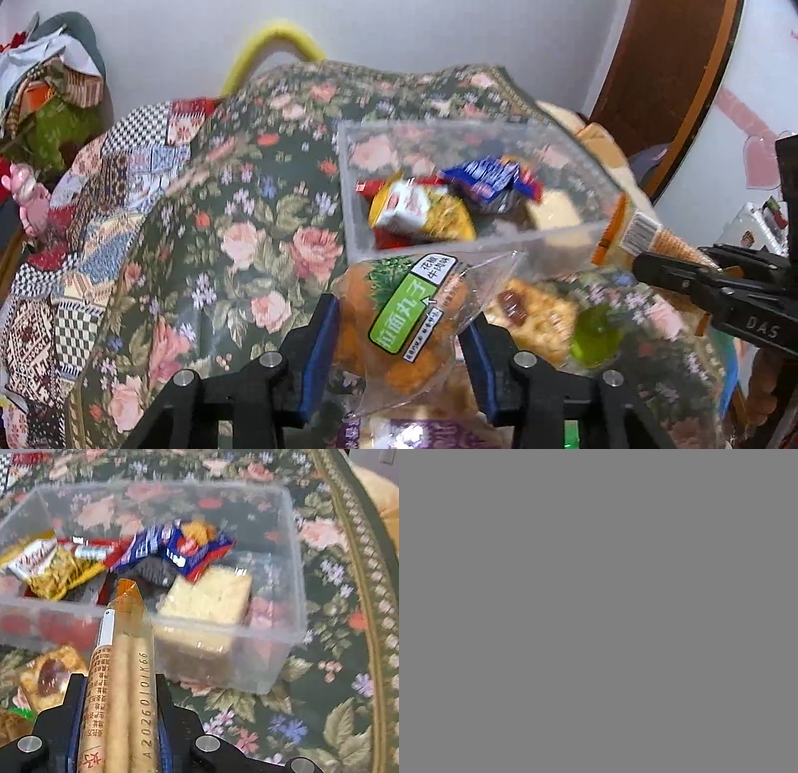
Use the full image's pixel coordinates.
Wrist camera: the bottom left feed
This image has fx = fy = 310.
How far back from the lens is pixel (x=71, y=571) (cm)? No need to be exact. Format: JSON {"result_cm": 23}
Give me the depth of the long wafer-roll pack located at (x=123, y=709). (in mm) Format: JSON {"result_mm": 84}
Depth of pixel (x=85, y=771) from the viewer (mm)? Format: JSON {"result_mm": 67}
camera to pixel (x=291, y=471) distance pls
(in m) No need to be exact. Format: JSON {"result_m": 0.44}
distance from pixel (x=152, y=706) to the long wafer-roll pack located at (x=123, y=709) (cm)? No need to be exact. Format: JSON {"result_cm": 1}
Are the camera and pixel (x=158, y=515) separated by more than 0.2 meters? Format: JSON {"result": true}
